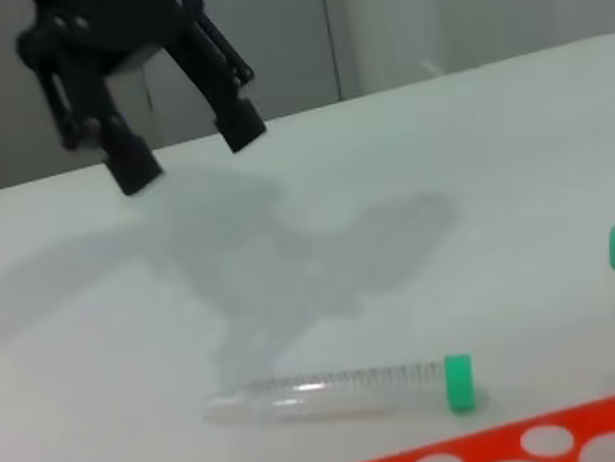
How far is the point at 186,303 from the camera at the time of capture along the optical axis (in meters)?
0.633

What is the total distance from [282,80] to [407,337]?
1.340 meters

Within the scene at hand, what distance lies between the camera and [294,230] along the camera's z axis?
0.695 m

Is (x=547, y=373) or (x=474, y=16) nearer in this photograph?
(x=547, y=373)

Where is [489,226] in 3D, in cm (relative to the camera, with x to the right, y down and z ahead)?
(10.6, -0.3, 66.4)

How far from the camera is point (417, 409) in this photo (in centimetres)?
52.0

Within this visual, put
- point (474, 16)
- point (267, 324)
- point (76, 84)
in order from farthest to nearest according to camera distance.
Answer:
1. point (474, 16)
2. point (267, 324)
3. point (76, 84)

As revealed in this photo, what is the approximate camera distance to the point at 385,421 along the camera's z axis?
0.518 meters

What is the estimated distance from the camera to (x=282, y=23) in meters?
1.817

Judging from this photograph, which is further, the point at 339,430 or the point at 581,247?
the point at 581,247

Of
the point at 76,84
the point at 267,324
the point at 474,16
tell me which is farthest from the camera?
the point at 474,16

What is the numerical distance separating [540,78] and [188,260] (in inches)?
13.19

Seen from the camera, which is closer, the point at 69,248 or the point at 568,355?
the point at 568,355

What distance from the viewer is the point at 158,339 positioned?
0.604 meters

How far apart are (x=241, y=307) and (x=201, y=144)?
0.239 metres

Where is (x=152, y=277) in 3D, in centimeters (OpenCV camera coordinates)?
(-8.9, 2.7, 66.5)

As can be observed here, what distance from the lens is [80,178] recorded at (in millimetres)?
804

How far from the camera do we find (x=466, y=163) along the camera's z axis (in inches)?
29.31

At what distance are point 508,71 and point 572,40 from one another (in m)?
0.209

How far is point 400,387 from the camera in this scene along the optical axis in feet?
1.759

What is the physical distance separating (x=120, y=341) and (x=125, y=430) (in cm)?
7.9

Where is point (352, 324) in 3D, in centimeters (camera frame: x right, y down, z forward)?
(2.3, 4.8, 59.1)

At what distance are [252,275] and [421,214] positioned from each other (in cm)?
11.2
